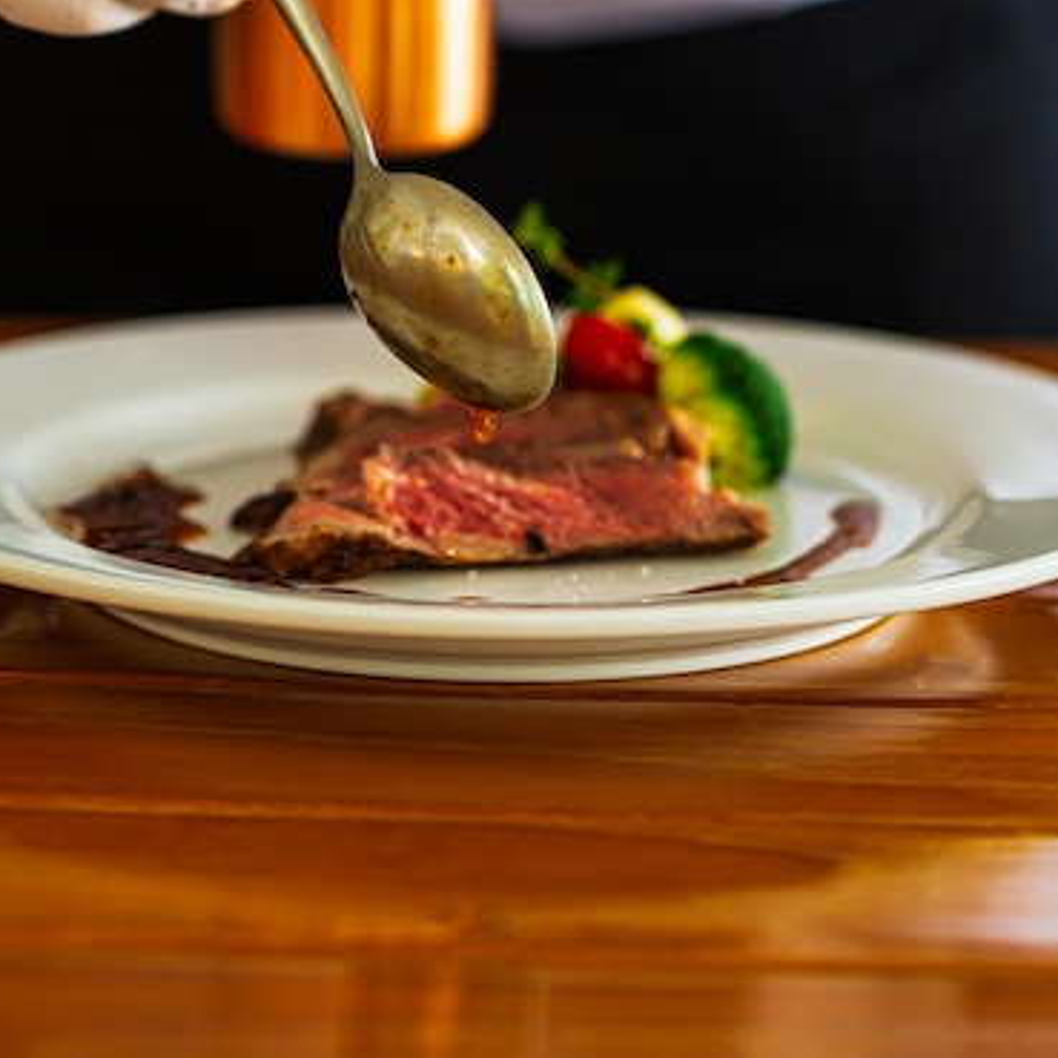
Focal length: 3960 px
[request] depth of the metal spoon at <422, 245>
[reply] 800 mm
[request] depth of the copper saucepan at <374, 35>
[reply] 943 mm
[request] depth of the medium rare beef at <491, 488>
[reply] 835 mm
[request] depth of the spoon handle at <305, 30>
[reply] 797 mm
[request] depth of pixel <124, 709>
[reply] 755 mm
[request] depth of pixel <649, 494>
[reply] 840 mm
